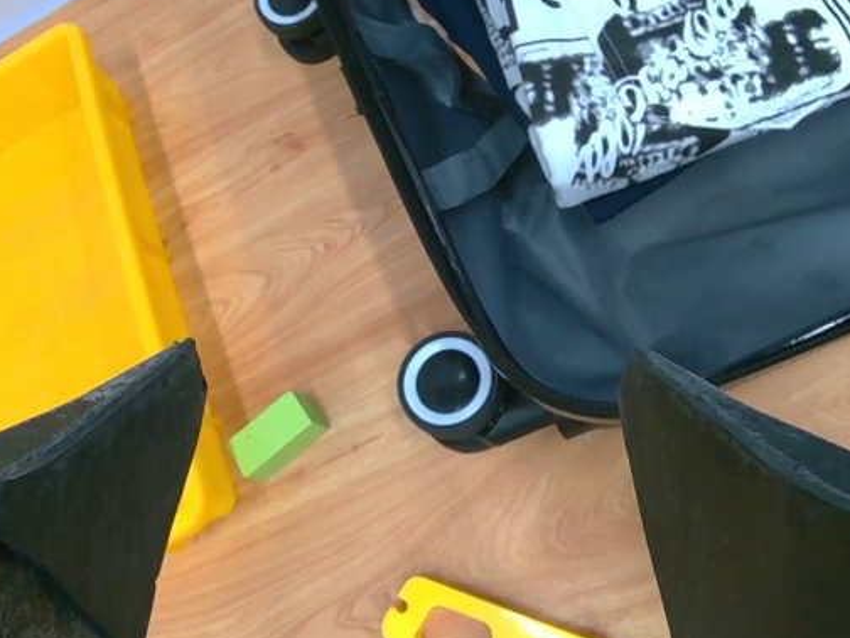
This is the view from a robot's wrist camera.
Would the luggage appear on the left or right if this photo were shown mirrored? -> left
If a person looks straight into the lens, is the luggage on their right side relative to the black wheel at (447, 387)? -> no
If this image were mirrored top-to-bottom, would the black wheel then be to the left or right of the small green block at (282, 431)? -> right
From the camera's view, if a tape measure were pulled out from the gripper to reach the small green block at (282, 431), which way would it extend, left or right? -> left
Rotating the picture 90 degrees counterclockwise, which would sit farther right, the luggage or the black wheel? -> the black wheel
